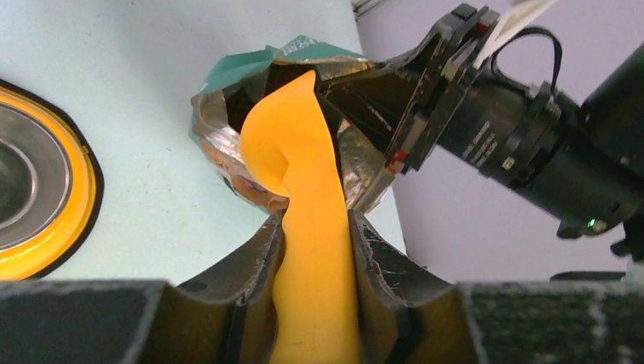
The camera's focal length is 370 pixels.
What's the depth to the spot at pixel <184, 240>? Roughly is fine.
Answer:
48 centimetres
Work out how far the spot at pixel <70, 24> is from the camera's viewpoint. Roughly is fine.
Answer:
44 centimetres
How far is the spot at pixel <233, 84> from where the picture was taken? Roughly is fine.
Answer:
24 centimetres
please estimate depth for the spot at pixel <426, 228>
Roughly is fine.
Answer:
92 centimetres
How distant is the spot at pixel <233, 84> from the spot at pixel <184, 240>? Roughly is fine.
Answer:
30 centimetres
